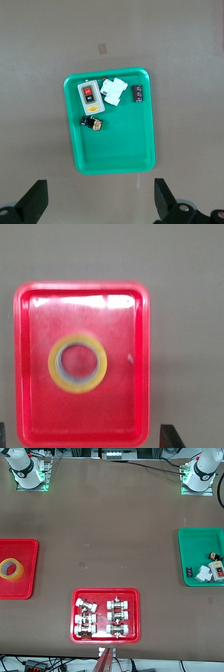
Gripper aimed at the tape at column 54, row 368, within 3.9 cm? Reply YES or NO. NO
The tape at column 54, row 368: how far in front of the fingers, along the direction the hand points? 33.3 cm
Estimate the distance between the camera and the tray at column 80, row 422. 55.4 cm
is the tray at column 80, row 422 more right than the gripper fingers
Reply YES or NO. NO
